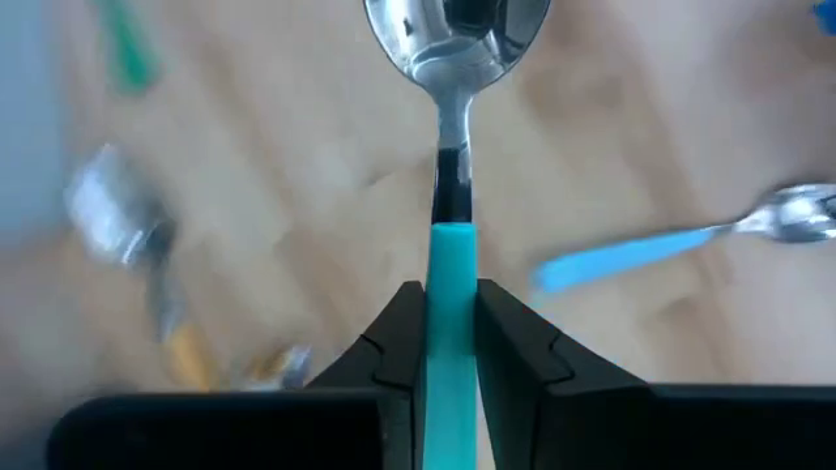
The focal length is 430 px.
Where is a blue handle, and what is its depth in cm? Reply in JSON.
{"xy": [581, 266], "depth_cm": 20.8}
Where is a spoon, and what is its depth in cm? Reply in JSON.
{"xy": [793, 216], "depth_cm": 20.3}
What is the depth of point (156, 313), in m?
0.234
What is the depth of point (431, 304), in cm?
9.5
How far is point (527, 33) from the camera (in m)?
0.104
